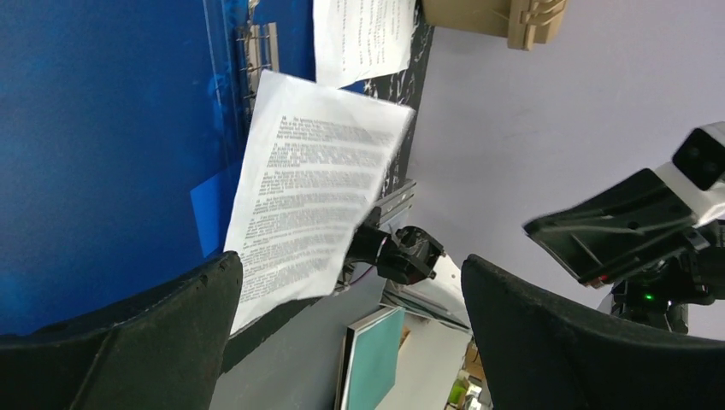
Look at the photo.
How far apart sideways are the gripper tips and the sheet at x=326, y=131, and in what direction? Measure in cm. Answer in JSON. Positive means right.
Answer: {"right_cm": -2.7}
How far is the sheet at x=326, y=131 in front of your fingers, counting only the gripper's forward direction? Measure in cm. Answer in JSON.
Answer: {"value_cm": 21.3}
